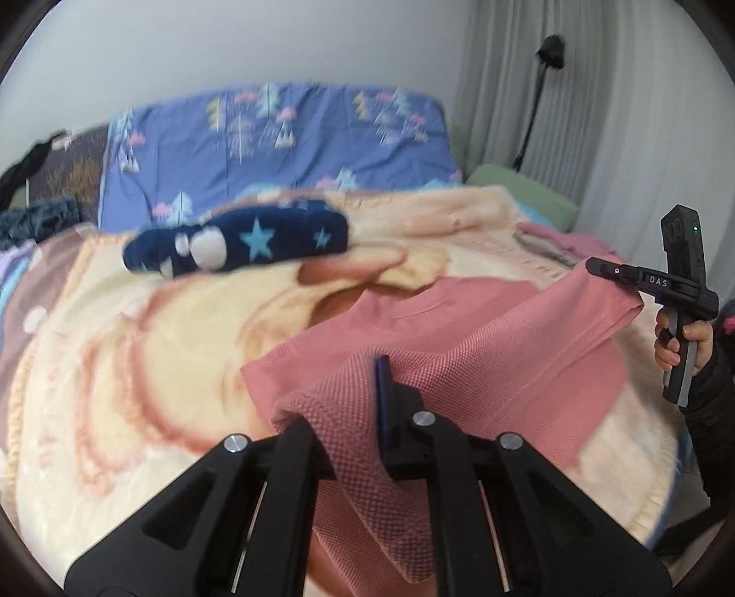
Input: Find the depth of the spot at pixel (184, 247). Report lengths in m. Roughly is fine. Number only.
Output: 0.35
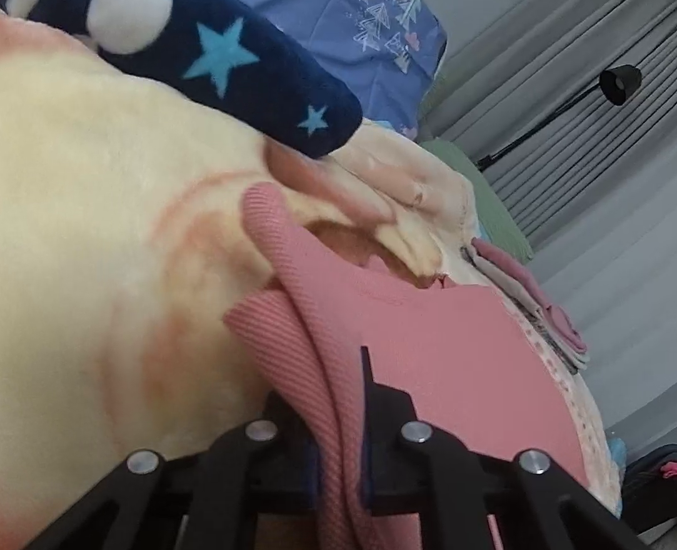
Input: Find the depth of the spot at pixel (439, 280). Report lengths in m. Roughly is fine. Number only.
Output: 0.33
